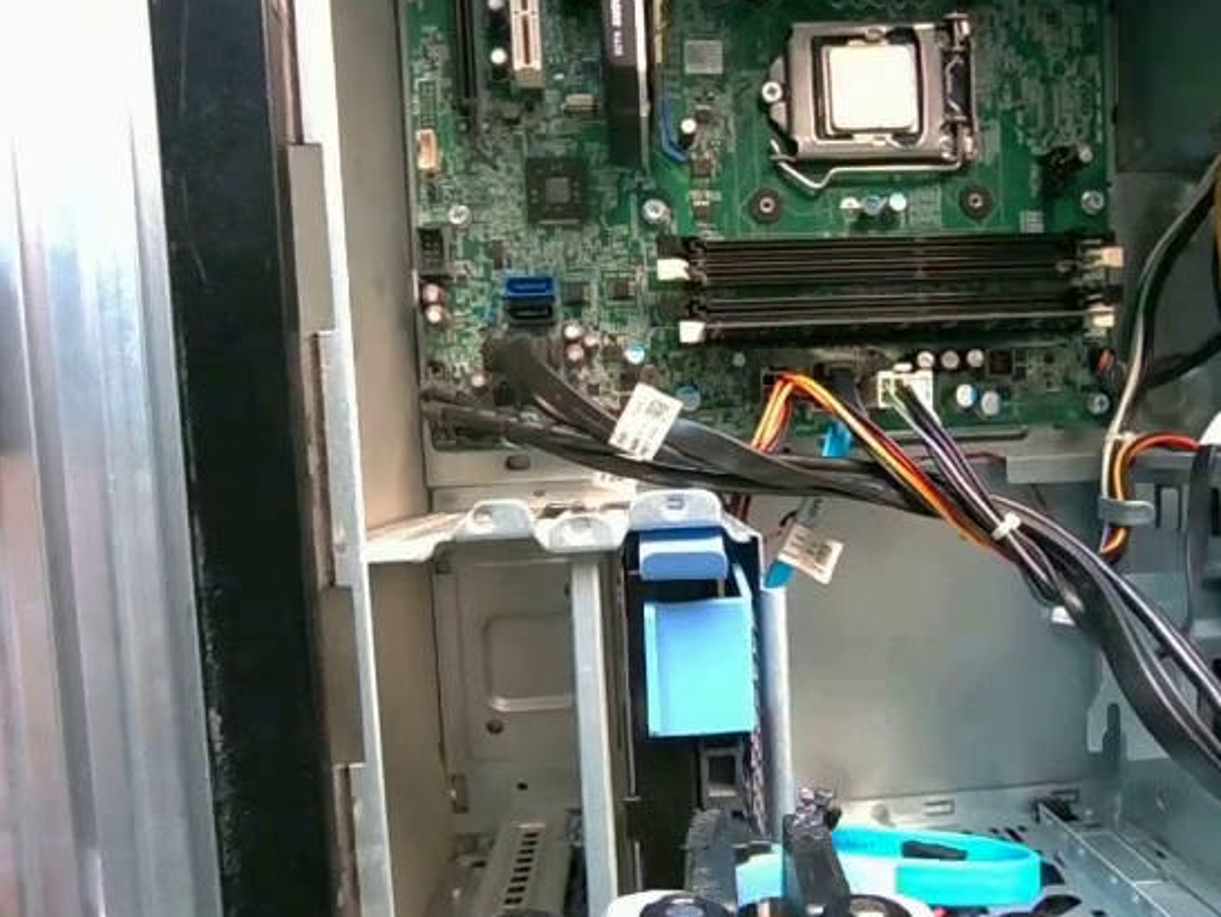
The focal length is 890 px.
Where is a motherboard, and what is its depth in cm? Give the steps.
Location: (710, 173)
Opposite edges: (417, 195), (1108, 195)
Apparent size = 1108 - 417 = 691 px
Physical size ~ 24.3 cm
Distance from the camera = focal length * physical size / apparent size = 890 * 24.3 / 691 = 31.3 cm
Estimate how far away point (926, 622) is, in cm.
34.2
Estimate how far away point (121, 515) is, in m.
0.312
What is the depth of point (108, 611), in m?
0.314
